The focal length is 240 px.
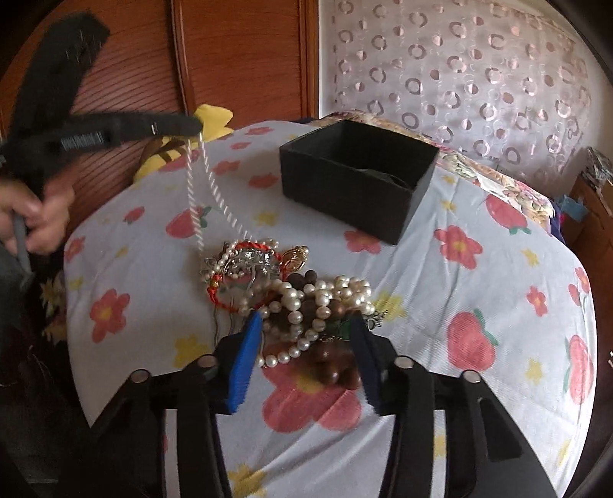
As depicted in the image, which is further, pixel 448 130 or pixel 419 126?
pixel 419 126

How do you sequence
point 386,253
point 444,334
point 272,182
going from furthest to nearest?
point 272,182 → point 386,253 → point 444,334

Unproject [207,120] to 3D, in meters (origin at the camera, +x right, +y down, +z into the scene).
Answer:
(-0.287, -0.404, 0.564)

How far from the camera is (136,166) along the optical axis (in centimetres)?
63.7

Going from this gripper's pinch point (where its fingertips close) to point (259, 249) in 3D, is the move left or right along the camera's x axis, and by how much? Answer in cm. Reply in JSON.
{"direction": "left", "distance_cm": 3.4}

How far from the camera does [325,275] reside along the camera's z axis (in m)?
0.174

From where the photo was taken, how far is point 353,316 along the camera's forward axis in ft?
0.362

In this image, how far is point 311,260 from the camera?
0.184 metres

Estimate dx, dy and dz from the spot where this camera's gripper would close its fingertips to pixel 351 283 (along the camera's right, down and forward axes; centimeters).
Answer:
(3.0, -1.9, 2.7)

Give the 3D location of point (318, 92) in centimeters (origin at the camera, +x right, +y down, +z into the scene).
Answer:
(12.2, -158.9, 185.7)

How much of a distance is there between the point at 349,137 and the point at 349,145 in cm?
1.1

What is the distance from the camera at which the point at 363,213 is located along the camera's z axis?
0.190m

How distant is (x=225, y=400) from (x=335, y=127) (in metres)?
0.285

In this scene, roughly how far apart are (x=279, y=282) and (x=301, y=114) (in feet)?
4.361

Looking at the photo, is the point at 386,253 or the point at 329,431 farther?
the point at 386,253

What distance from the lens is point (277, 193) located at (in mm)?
248

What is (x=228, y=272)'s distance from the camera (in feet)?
0.565

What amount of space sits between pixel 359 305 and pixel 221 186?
0.219 meters

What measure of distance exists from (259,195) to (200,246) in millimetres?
87

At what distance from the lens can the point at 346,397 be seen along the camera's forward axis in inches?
4.59

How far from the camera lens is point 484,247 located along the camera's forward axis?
19.0cm

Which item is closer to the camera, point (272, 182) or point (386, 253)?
point (386, 253)

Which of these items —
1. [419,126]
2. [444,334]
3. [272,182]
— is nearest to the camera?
[444,334]

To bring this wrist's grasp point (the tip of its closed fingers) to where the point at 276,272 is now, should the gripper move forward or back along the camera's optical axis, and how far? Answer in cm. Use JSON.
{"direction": "forward", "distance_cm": 3.9}

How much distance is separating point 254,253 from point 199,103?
85.5 centimetres

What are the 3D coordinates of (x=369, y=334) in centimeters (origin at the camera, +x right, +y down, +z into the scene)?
(2.6, 3.2, 9.2)

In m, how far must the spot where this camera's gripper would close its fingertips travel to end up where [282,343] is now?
0.024
